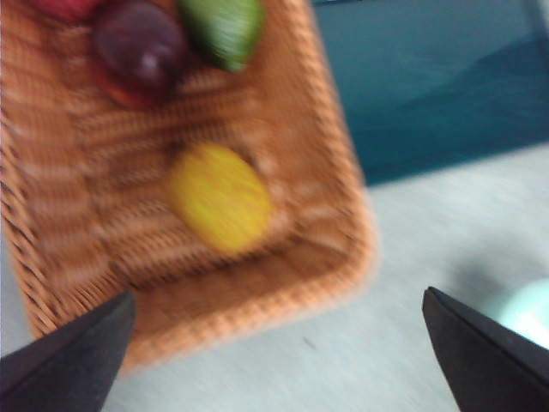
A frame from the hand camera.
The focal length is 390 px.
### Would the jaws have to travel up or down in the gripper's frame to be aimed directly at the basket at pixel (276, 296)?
down

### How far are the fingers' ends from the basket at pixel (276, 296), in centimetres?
10.2

